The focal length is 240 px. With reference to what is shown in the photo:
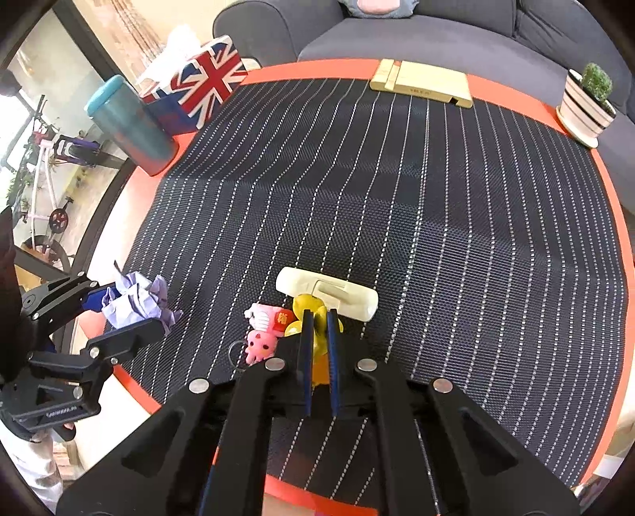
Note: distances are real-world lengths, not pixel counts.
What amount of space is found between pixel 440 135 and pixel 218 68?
33.6 cm

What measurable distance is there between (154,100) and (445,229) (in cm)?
38.3

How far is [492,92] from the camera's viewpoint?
0.22 meters

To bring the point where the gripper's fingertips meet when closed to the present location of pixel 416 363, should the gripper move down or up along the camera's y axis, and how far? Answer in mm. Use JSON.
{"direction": "down", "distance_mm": 33}

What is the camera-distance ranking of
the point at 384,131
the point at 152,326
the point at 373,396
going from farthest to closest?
the point at 384,131
the point at 152,326
the point at 373,396

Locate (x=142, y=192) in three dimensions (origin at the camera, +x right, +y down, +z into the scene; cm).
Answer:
(-25.3, -9.4, 27.8)

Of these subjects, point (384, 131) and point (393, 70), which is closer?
point (384, 131)

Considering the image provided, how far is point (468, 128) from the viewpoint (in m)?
0.20

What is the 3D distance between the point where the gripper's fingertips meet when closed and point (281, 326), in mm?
37

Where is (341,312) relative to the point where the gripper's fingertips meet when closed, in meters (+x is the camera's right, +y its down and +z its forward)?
(0.014, 0.000, 0.030)

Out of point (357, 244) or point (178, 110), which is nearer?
point (357, 244)

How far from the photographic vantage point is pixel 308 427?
13.7 centimetres

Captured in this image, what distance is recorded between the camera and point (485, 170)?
0.583 ft

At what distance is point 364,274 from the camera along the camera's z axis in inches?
6.60

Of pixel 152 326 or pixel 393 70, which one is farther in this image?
pixel 393 70

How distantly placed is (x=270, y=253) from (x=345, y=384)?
13.3cm

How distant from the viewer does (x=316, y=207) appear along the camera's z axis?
0.19 meters

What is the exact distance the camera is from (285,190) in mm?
200

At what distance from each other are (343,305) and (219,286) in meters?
0.10

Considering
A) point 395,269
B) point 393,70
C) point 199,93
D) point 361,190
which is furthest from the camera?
point 199,93

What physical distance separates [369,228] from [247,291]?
0.10 metres

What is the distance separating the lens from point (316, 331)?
0.409 ft

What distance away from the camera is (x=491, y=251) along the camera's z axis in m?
0.15

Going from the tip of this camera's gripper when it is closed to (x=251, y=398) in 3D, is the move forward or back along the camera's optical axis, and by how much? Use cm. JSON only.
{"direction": "back", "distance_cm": 6.7}

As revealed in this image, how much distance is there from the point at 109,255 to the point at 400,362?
0.37 meters

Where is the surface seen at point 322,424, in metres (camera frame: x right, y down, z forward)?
(0.003, 0.112, 0.136)

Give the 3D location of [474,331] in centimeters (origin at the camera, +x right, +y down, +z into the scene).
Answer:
(10.7, 5.0, 13.7)
